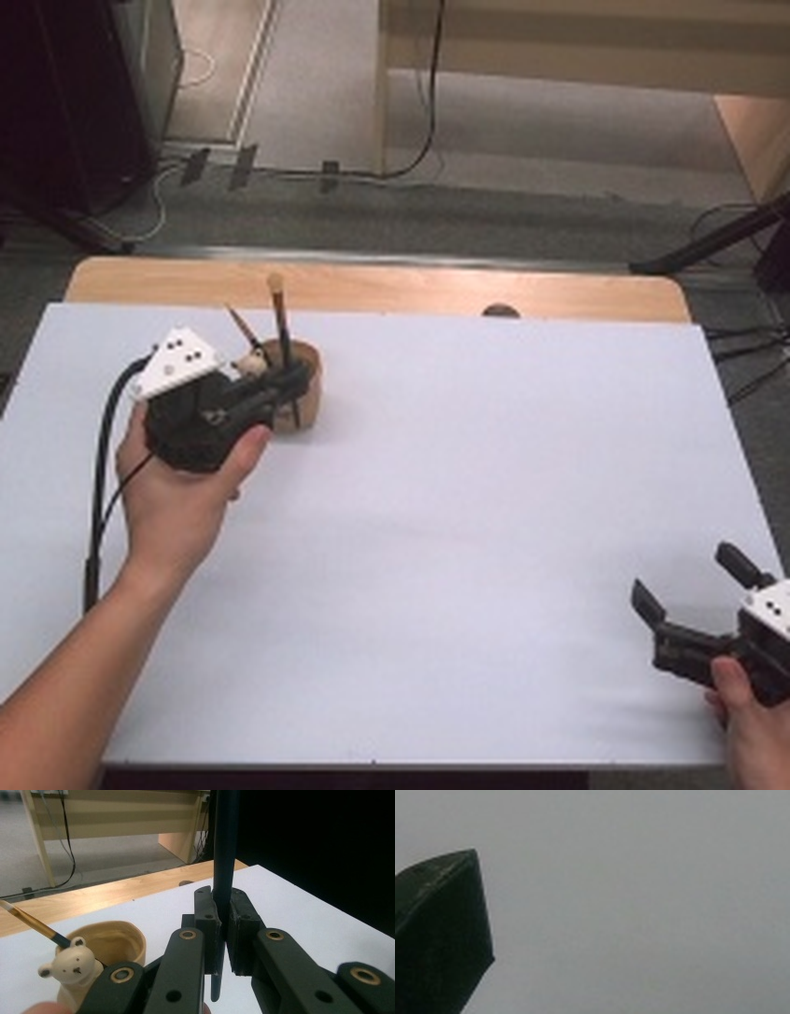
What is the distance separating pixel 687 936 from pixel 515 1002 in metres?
0.07

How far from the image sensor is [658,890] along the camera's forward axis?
216 millimetres

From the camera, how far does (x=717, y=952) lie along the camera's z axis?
184 mm

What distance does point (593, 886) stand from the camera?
22.4 centimetres

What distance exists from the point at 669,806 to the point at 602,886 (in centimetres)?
7.7

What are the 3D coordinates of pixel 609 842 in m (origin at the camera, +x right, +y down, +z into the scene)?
(0.009, -0.031, 0.248)

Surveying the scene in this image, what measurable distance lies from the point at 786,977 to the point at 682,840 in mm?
98

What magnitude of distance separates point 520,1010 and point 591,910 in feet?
0.18

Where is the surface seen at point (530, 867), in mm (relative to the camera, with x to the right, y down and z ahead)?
(-29, -17, 242)

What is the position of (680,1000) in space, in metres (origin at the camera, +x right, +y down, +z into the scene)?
(0.032, 0.036, 0.171)

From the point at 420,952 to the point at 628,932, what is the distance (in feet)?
0.43

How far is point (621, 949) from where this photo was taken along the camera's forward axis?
7.60 inches

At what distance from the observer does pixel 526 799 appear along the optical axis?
0.29m

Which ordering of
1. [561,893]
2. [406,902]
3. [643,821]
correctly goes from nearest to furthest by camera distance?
[406,902] < [561,893] < [643,821]

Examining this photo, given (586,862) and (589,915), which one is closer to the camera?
(589,915)

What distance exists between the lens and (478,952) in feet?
0.31

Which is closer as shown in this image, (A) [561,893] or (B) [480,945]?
(B) [480,945]

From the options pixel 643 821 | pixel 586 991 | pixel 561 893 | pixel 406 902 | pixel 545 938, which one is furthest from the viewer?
pixel 643 821

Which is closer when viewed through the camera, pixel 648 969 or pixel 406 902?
pixel 406 902

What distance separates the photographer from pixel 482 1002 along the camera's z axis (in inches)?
7.26

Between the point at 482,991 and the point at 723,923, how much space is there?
9.9 cm

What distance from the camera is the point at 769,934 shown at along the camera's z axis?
0.611 feet

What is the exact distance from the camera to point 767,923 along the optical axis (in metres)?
0.19
